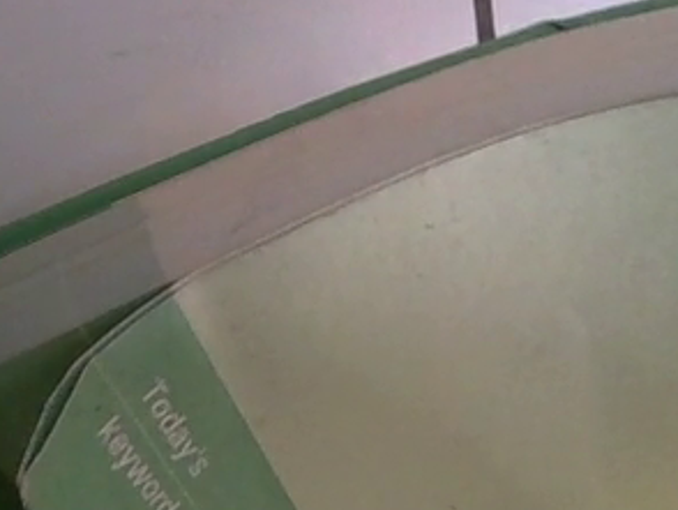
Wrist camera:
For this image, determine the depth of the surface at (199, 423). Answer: 0.075 metres
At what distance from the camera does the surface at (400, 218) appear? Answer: 0.076 metres
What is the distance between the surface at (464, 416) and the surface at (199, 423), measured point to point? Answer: 0.026 metres
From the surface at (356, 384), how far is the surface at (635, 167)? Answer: 0.031 metres
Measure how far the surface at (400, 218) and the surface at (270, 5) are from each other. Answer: 0.031 metres
